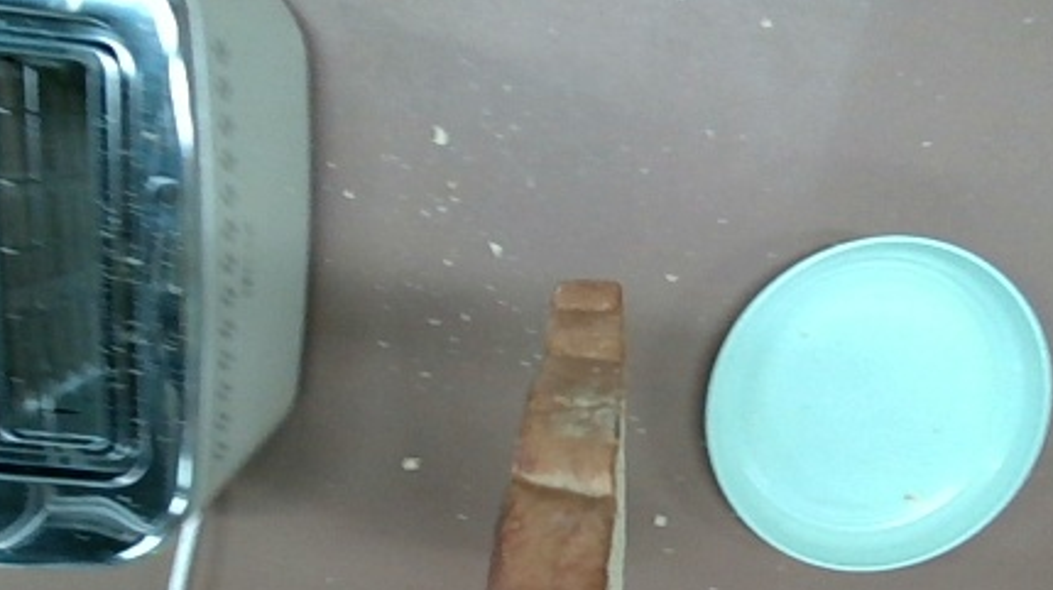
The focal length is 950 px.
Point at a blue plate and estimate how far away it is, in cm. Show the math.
Position in the image: (880, 385)
Edge pixels: (708, 403), (1051, 403)
Apparent size = 1051 - 708 = 343 px
Real size ~ 20.1 cm
Depth = focal length * real size / apparent size = 950 * 20.1 / 343 = 55.7 cm
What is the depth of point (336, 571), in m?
0.570
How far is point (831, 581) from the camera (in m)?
0.594
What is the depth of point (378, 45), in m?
0.485
